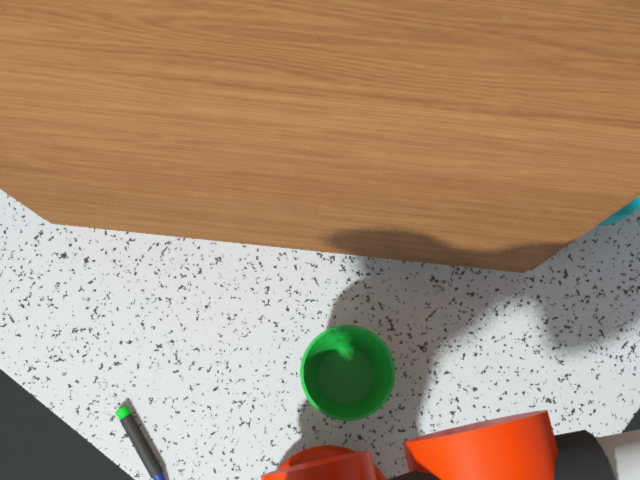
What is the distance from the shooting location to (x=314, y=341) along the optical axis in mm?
870

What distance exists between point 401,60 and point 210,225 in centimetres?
42.4

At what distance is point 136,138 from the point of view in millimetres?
611

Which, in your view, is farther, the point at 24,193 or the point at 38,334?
the point at 38,334

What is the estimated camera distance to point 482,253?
87.8 centimetres

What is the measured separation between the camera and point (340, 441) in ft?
3.05

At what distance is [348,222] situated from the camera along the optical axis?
80.3 cm

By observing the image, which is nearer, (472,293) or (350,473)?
(350,473)

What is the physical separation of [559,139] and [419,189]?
0.16 meters

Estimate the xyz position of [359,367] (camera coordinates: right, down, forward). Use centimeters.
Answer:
(3.9, 12.7, 93.9)

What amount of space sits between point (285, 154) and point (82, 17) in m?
0.16

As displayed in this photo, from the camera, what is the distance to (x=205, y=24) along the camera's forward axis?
0.50 m

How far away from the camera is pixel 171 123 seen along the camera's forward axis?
1.866 feet

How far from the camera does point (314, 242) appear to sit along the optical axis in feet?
3.00

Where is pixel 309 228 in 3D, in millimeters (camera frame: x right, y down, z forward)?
(-9, -10, 848)

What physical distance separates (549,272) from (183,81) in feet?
1.86

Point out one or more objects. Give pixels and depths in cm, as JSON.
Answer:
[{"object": "marker", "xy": [140, 443], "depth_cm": 91.7}]

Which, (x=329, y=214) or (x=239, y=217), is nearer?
(x=329, y=214)
